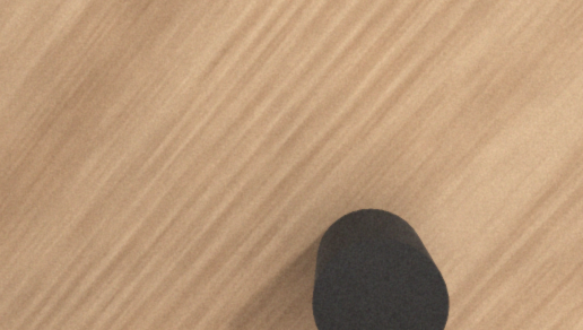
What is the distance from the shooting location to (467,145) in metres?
0.136

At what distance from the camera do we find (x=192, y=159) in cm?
14.4

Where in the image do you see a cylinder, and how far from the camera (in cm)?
(377, 291), 11.4 cm

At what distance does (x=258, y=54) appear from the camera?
13.8 cm

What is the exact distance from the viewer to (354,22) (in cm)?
13.4

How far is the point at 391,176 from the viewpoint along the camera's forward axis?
0.458ft

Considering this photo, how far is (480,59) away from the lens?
132 millimetres

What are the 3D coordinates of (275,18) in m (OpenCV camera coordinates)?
(-0.005, -0.043, 0.135)

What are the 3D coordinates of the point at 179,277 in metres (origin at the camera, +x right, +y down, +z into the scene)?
(-0.035, 0.035, 0.150)

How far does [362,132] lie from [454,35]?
0.039 metres

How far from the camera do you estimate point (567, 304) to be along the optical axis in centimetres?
14.1

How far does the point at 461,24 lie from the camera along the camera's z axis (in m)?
0.131
